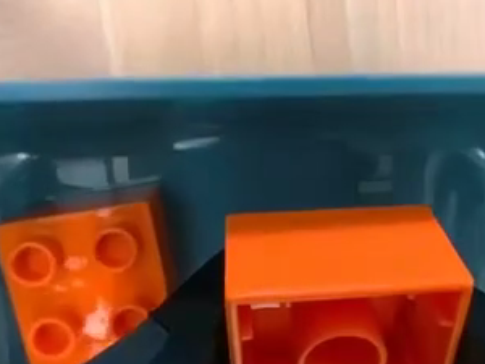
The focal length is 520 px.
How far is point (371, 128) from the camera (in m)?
0.13
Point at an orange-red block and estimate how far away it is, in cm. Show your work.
Position in the image: (348, 280)
Endpoints: (230, 341), (458, 341)
Apparent size = 458 - 230 = 228 px
Real size ≈ 3.1 cm
Depth = focal length * real size / apparent size = 520 * 3.1 / 228 = 7.1 cm
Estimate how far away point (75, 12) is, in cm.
12.5
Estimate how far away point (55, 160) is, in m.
0.13
